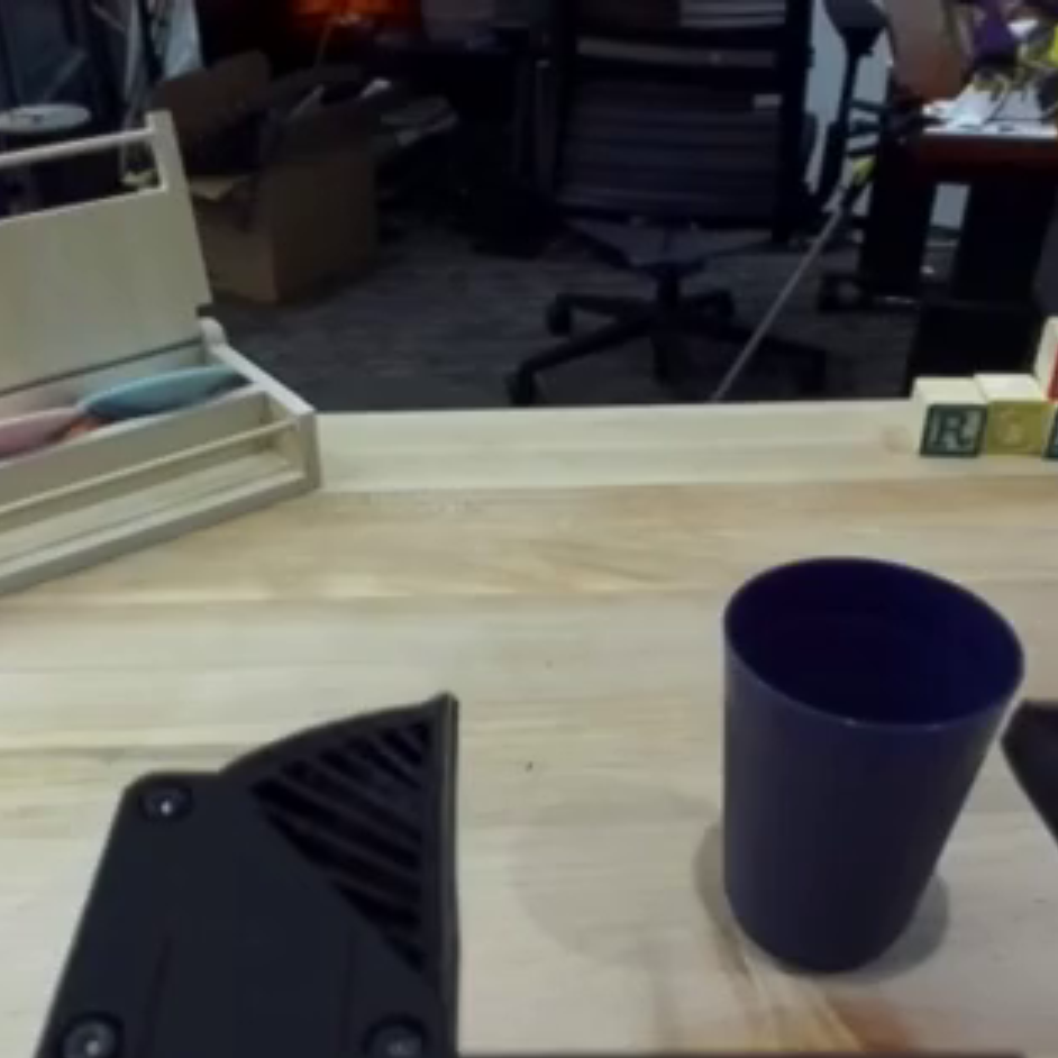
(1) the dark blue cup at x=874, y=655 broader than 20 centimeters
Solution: no
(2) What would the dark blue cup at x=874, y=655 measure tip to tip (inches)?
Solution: approximately 4.4 inches
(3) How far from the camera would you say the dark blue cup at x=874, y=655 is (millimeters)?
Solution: approximately 356 millimeters
